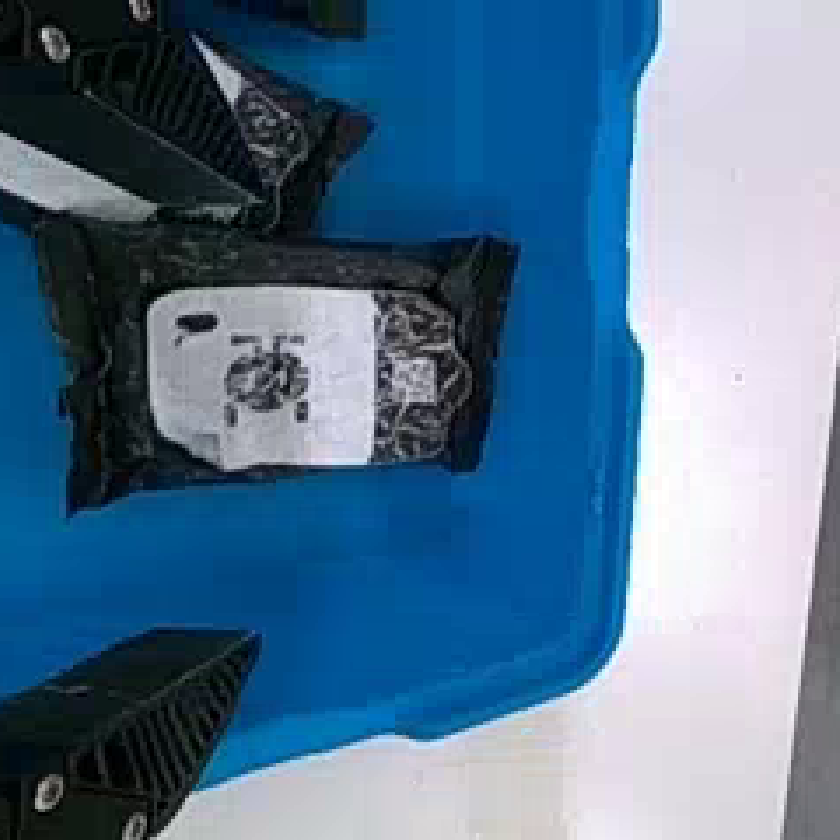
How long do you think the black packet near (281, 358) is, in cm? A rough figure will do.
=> 13 centimetres.
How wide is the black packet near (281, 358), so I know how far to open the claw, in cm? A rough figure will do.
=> 7 centimetres.
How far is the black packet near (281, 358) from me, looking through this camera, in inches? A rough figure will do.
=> 9 inches.
